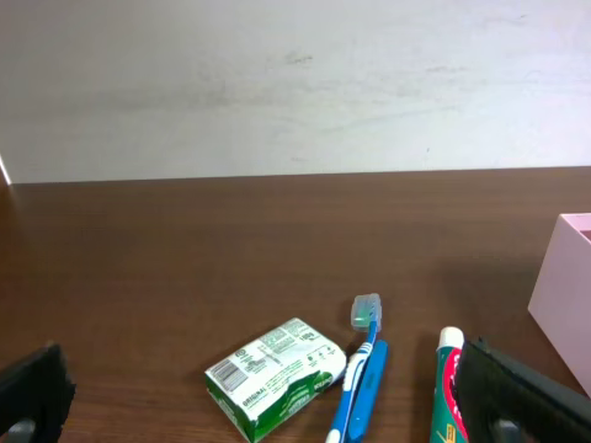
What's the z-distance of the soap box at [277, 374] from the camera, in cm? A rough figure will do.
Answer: The depth is 26 centimetres.
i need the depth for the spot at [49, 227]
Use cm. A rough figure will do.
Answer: Looks like 53 centimetres.
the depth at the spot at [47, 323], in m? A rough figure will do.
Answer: Approximately 0.36 metres.
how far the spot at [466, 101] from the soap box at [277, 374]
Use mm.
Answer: My estimate is 476 millimetres.
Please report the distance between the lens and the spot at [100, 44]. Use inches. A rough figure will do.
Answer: 22 inches from the camera.
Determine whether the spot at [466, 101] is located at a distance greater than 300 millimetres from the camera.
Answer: Yes
